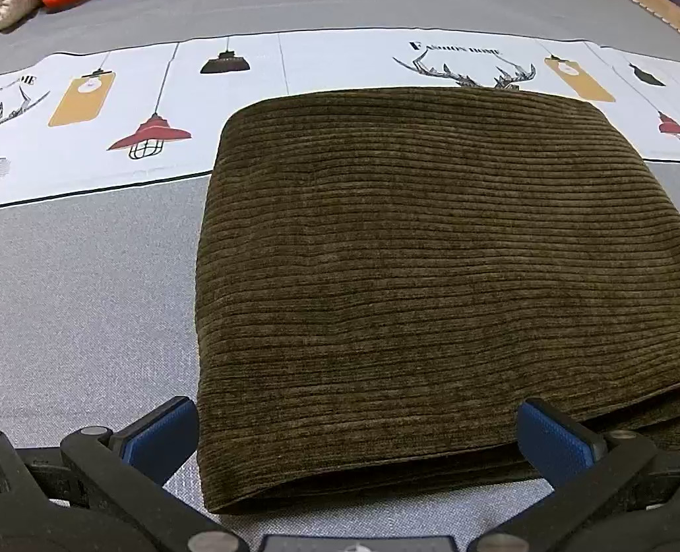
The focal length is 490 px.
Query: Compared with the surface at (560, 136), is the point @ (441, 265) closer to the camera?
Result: Yep.
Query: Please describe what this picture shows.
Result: A folded, ribbed olive-brown cloth lies on a grey fabric surface with a white printed strip behind it, and a black gripper with blue pads is visible in the foreground.
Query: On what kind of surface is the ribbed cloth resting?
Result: A grey fabric-covered surface.
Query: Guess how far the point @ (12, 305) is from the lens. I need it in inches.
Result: 11.5 in.
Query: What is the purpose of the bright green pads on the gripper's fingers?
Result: The pads are blue, not green.
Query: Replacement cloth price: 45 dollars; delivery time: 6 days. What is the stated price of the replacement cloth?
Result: The replacement cloth is priced at 45 dollars.
